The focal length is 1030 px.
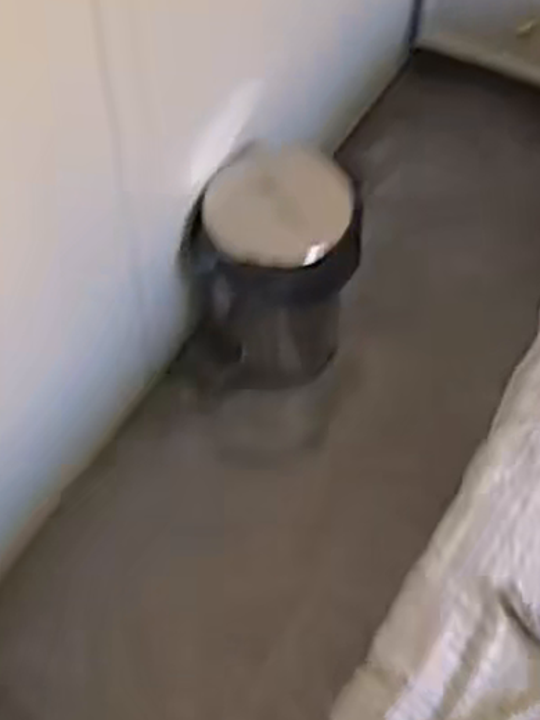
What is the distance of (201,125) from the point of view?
1381mm

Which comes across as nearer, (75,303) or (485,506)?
(485,506)

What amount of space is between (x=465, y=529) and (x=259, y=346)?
0.643 meters

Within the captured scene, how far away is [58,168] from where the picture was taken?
44.46 inches

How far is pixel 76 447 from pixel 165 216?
0.340 m

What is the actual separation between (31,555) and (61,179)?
1.817ft

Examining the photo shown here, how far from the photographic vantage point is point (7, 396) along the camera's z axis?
1210 mm

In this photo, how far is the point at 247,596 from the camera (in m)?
1.516

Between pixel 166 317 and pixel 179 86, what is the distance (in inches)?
13.81

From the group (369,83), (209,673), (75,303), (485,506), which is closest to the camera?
(485,506)

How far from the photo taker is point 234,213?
142.4cm

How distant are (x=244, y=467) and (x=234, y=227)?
1.235 feet

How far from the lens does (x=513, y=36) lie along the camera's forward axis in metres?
1.804

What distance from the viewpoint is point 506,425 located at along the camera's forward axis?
1.112 metres

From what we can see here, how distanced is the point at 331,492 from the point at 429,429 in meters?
0.189

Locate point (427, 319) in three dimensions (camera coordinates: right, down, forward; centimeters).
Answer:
(25.8, -6.6, 168.0)

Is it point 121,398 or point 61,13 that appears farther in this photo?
point 121,398

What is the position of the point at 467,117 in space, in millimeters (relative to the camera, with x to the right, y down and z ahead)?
(379, -463, 1987)

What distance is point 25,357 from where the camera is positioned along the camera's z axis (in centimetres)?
121.3

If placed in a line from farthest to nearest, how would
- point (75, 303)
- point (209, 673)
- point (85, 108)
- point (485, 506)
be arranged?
1. point (209, 673)
2. point (75, 303)
3. point (85, 108)
4. point (485, 506)

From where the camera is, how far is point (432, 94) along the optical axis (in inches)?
78.41

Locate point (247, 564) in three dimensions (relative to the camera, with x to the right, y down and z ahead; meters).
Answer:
(-0.034, 0.308, 1.535)
